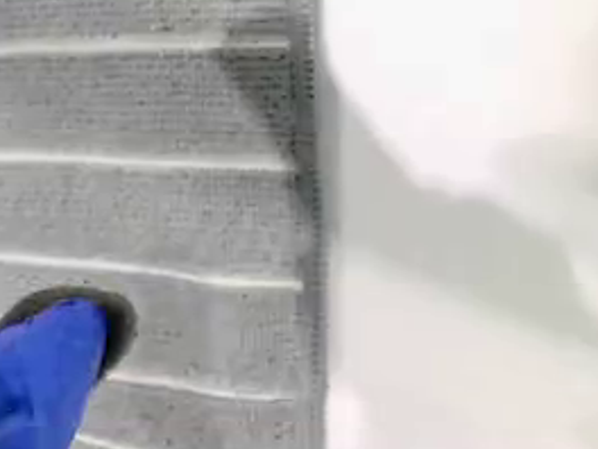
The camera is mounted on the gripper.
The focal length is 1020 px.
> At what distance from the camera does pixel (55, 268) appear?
22.1 cm
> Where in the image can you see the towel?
(114, 189)
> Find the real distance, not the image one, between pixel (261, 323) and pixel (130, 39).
6.3 cm
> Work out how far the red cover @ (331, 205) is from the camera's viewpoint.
No red cover in view, so I can't say.
